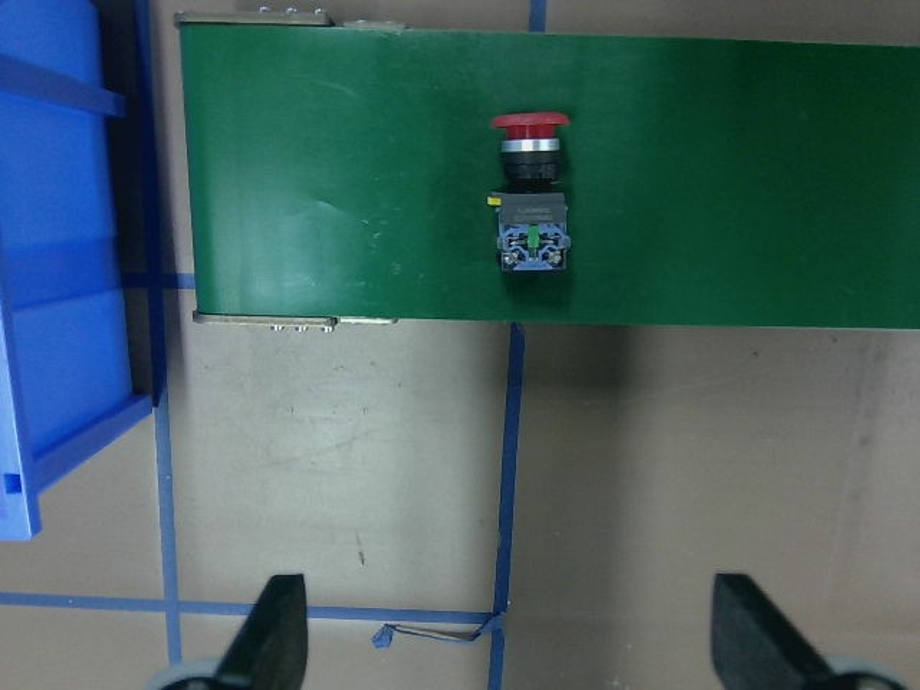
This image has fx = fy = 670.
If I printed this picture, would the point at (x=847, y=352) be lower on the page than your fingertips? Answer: No.
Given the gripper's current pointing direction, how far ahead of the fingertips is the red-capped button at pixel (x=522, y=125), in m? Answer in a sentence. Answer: The forward distance from the fingertips along the gripper's axis to the red-capped button at pixel (x=522, y=125) is 0.20 m.
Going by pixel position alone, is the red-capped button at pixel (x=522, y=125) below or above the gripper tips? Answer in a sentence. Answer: The red-capped button at pixel (x=522, y=125) appears above the gripper tips in the 2D image.
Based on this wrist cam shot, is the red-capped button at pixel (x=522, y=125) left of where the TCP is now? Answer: No.
